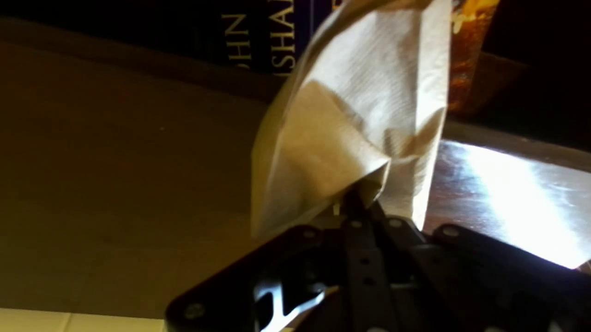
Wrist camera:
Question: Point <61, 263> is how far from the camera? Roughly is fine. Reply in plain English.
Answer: Point <61, 263> is at a depth of 23 cm.

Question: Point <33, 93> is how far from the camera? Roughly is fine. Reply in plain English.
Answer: Point <33, 93> is at a depth of 13 cm.

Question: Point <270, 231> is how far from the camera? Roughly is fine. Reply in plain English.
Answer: Point <270, 231> is at a depth of 16 cm.

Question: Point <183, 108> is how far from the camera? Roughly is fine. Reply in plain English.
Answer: Point <183, 108> is at a depth of 13 cm.

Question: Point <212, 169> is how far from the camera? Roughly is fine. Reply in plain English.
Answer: Point <212, 169> is at a depth of 16 cm.

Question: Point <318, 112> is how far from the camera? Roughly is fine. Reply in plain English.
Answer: Point <318, 112> is at a depth of 14 cm.

